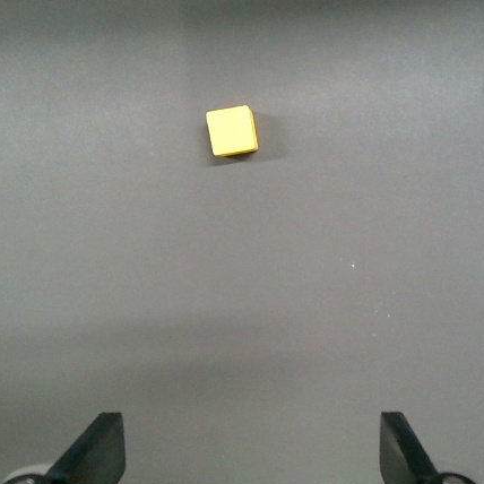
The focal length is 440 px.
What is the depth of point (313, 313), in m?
0.600
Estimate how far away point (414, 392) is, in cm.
61.8
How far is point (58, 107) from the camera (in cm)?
55.8
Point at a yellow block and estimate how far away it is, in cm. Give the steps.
Position in the image: (231, 131)
Opposite edges: (228, 107), (236, 155)
Size in the image = sqrt((236 - 228)^2 + (155 - 107)^2) = 49 px
Actual size: about 5.5 cm
Distance = focal length * actual size / size in the image = 440 * 5.5 / 49 = 49.4 cm
